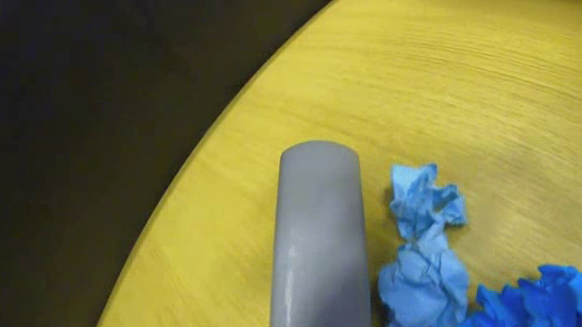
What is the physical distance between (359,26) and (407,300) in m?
0.27

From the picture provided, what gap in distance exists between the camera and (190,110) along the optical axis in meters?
0.29

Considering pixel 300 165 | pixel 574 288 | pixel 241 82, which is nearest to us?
pixel 574 288

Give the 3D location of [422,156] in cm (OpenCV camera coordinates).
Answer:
(7.0, -0.7, 17.6)

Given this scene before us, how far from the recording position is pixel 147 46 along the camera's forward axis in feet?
0.81

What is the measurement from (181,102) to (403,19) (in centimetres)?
20.6

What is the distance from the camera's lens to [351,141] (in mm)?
213

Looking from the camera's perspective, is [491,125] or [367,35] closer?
[491,125]

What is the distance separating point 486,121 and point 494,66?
56 mm

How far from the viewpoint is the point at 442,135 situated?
17.7 centimetres

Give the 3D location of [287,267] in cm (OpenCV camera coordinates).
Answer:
(-0.2, 4.1, 11.4)

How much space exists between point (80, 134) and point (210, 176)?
0.392 feet

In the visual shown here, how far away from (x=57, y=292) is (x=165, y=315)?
129mm

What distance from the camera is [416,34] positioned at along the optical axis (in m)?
0.25

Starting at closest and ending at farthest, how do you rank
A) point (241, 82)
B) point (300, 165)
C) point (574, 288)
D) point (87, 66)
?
point (574, 288) < point (300, 165) < point (87, 66) < point (241, 82)

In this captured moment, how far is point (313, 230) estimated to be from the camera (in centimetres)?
12.1

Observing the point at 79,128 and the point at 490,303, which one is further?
the point at 79,128

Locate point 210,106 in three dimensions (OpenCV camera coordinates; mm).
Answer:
(-73, -62, 307)

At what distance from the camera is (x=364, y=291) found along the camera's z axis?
0.356ft

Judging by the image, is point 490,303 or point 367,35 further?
point 367,35

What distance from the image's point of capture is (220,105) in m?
0.31

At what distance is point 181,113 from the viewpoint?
291 mm

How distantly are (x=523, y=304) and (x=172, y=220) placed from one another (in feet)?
0.88
